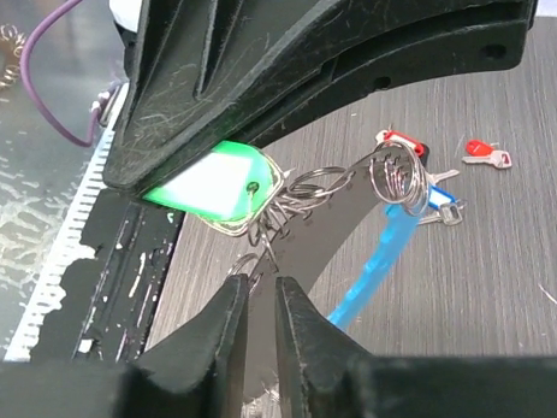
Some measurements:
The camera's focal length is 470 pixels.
Distance of the spot at pixel 353,133 from the lens? In centimeters, please.
=> 57.3 cm.
Say the depth of the spot at pixel 185,58. In centimeters, please.
=> 13.8 cm.
i need the depth for the spot at pixel 94,321
In centimeters, please.
=> 45.2 cm.
Along the viewing direction, how far away is the spot at pixel 207,253? In centimeters, please.
=> 48.8 cm.
The spot at pixel 27,139 or the spot at pixel 33,1: which one is farther away from the camera?
=> The spot at pixel 33,1.
